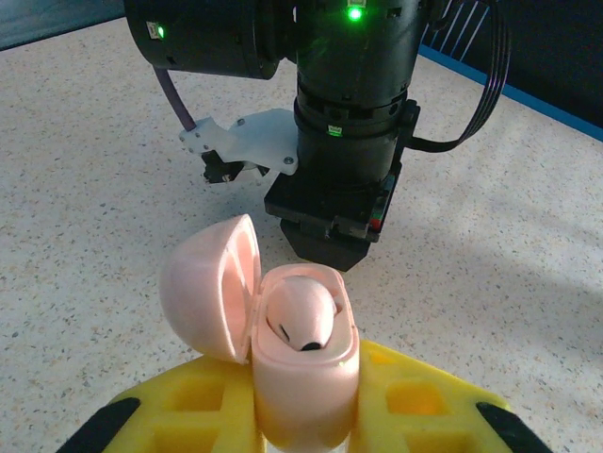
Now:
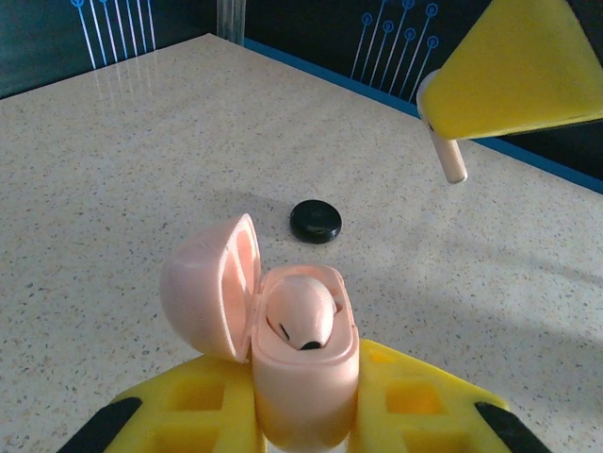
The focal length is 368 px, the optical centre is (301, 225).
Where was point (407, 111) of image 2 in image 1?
[459, 71]
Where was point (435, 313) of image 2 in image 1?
[477, 264]
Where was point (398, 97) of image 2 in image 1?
[449, 56]
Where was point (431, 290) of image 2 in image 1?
[474, 242]
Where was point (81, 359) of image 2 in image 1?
[151, 272]
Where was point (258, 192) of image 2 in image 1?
hidden
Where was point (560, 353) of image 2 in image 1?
[597, 311]
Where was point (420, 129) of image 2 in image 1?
[471, 90]
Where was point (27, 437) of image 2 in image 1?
[111, 330]
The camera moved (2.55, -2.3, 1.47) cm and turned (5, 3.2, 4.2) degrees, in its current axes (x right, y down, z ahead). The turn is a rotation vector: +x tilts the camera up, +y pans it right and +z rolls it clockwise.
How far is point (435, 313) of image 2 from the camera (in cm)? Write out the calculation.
Same point in image 1: (477, 264)
Lens distortion: small
With the camera's turn undone = (477, 264) rotated by (-5, -3.2, -4.2) degrees = (458, 283)
Shift in y = 283 - 313 = -30 px
Pixels from centre = 283 - 225 = 58 px
Depth = (focal length * move down - pixels from centre * move ahead) / shift = (368 * (-2.3) - 58 * 1.47) / (-30) = (-846.4 - 85.26) / (-30) = -931.66 / (-30) = 31.1 cm
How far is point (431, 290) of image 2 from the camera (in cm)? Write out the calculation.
Same point in image 1: (474, 242)
Lens distortion: small
With the camera's turn undone = (474, 242) rotated by (-5, -3.2, -4.2) degrees = (452, 262)
Shift in y = 262 - 290 = -28 px
Pixels from centre = 262 - 225 = 37 px
Depth = (focal length * move down - pixels from centre * move ahead) / shift = (368 * (-2.3) - 37 * 1.47) / (-28) = (-846.4 - 54.39) / (-28) = -900.79 / (-28) = 32.2 cm
